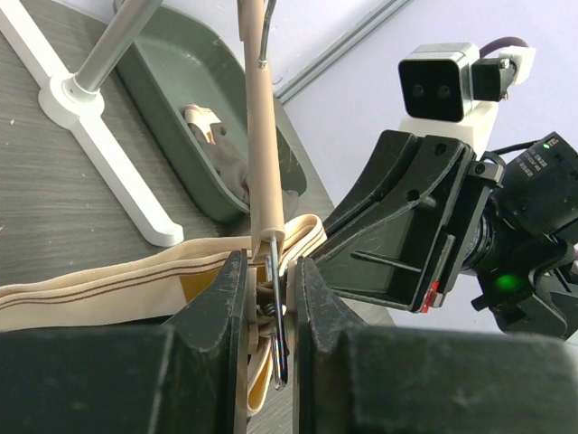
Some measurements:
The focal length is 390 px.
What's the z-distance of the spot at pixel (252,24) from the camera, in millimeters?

212 mm.

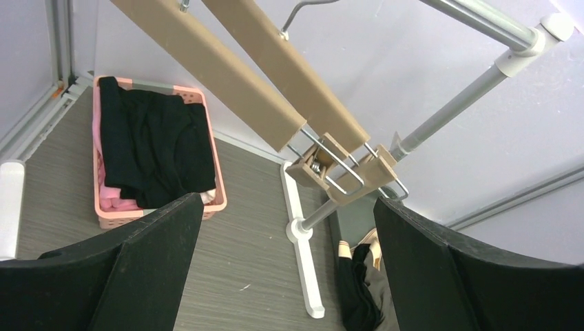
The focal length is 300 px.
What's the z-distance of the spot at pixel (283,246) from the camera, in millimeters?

669 mm.

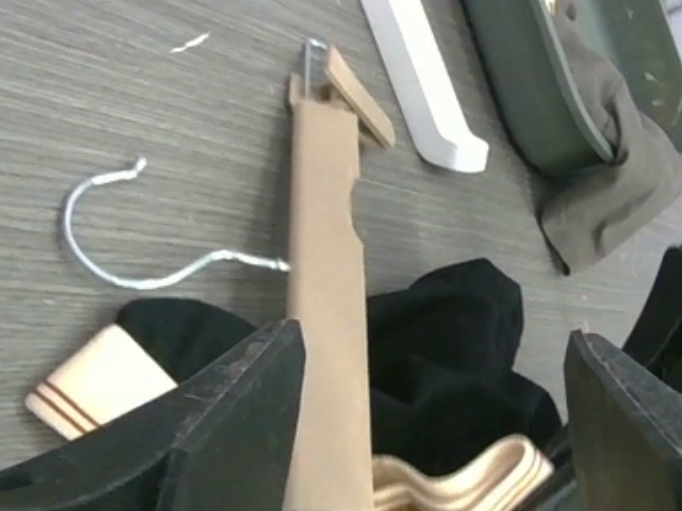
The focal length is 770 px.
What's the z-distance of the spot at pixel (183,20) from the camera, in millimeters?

333 mm.

